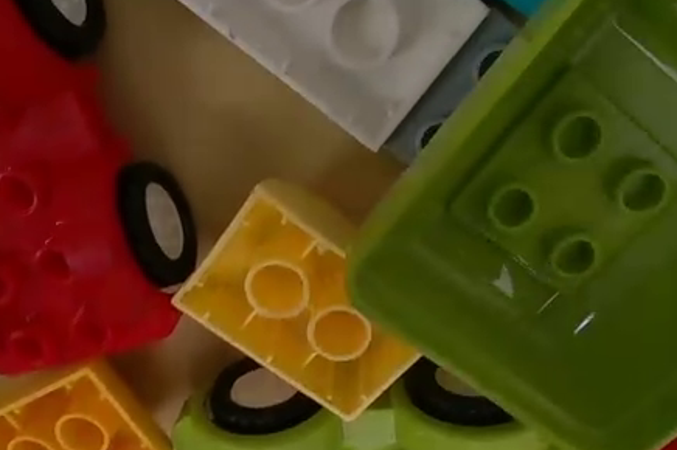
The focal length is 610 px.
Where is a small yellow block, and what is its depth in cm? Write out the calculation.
Position in the image: (277, 294)
Edge pixels: (223, 234), (406, 368)
Size in the image = √((406 − 223)² + (368 − 234)²) = 227 px
Actual size ≈ 4.6 cm
Distance from the camera = focal length × actual size ÷ size in the image = 610 × 4.6 ÷ 227 = 12.4 cm
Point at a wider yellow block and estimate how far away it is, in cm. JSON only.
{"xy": [45, 446], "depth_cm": 14.7}
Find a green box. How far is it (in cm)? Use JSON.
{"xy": [553, 309], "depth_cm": 10.8}
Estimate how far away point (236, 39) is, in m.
0.11
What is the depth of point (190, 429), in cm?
14.3
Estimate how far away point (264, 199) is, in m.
0.12
